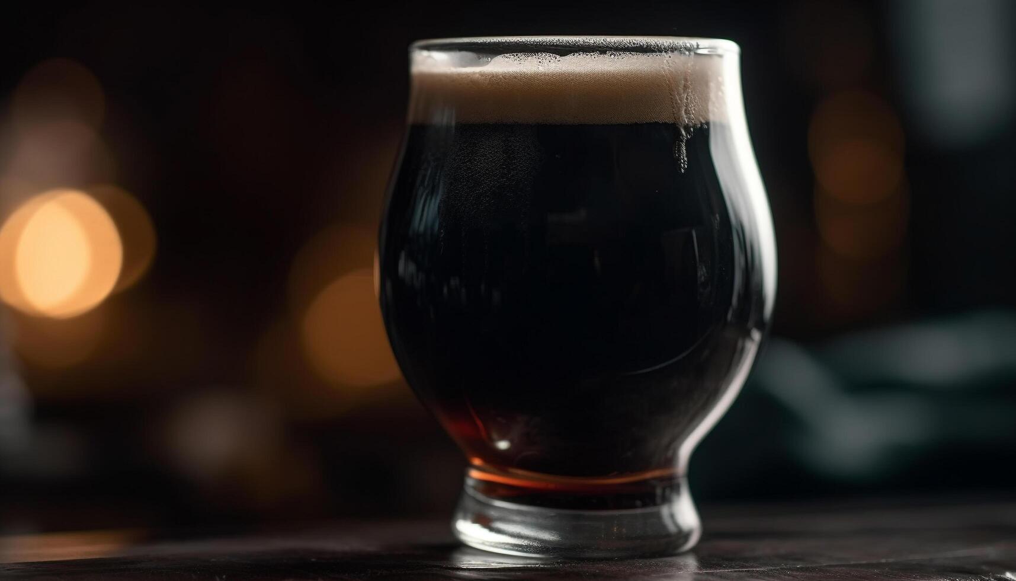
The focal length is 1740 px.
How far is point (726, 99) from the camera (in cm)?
41.9
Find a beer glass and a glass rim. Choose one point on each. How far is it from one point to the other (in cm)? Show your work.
Beer glass: at (578, 277), depth ≈ 38.8 cm
Glass rim: at (583, 45), depth ≈ 39.9 cm
Difference in the image plane ≈ 5.3 cm
Depth difference = 39.9 - 38.8 = 1.1 cm
Distance = sqrt(difference in the image plane^2 + depth difference^2) = sqrt(5.3^2 + 1.1^2) = 5.4 cm
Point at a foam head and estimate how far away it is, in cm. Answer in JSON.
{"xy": [568, 83], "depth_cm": 39.8}
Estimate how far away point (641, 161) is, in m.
0.396
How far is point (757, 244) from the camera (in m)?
0.414
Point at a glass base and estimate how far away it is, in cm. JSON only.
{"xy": [578, 526], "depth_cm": 40.7}
